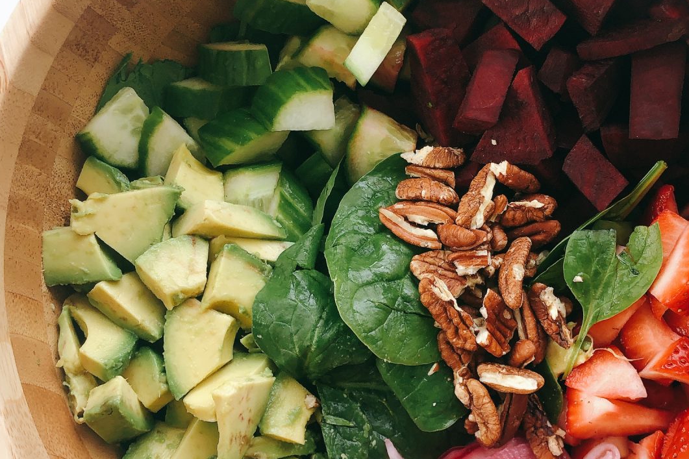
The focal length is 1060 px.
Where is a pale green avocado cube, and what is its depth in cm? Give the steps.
Position in the image: (195, 345)
Edges: (175, 396), (210, 309)
Apparent size = √((210 − 175)² + (396 − 309)²) = 94 px
Actual size ≈ 3.0 cm
Depth = focal length × actual size ÷ apparent size = 1060 × 3.0 ÷ 94 = 33.8 cm
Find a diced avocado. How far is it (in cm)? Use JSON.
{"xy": [238, 421], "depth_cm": 33.7}
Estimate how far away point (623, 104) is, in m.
0.349
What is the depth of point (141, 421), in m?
0.344
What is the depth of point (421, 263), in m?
0.350
